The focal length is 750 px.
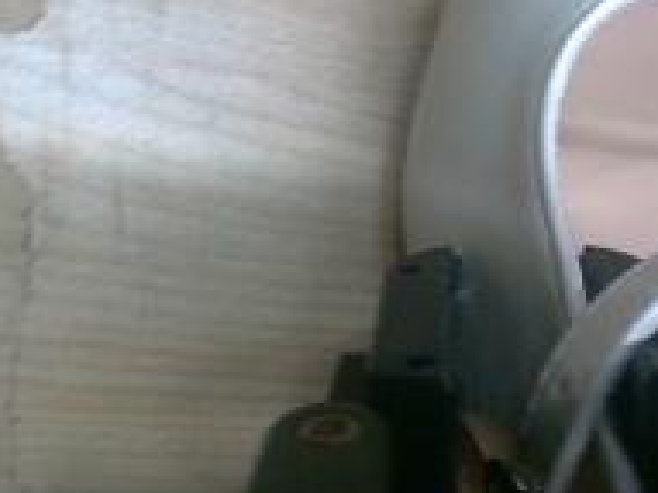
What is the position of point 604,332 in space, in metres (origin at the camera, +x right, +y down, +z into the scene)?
(0.030, 0.009, 0.079)

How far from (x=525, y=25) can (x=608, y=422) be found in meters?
0.054

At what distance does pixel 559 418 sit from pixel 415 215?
4.9 cm

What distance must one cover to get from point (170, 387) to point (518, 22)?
0.073 metres

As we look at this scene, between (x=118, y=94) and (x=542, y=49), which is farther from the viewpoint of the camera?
(x=118, y=94)

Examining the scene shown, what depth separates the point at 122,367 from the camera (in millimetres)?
116

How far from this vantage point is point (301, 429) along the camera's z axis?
0.074m

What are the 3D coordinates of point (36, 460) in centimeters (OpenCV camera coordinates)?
(-4.1, 3.0, 11.1)

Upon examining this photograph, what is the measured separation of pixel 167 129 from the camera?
12.1cm

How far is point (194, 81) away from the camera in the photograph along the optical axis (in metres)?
0.123

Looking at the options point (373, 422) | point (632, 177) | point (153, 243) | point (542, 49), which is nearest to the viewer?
point (373, 422)

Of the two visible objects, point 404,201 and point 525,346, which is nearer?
point 525,346

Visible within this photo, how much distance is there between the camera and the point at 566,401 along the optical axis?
7.9cm

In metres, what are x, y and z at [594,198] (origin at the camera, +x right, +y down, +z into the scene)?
(0.050, -0.009, 0.137)

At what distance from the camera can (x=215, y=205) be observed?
121 mm

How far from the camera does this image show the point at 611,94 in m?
0.140

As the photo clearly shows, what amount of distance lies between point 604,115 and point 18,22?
10.0 centimetres

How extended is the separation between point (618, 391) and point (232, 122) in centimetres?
7.5

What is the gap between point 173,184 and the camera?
4.75 inches

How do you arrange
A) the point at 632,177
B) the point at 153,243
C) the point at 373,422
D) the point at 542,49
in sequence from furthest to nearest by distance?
the point at 632,177 > the point at 153,243 > the point at 542,49 > the point at 373,422

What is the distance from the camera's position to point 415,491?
7.5 centimetres
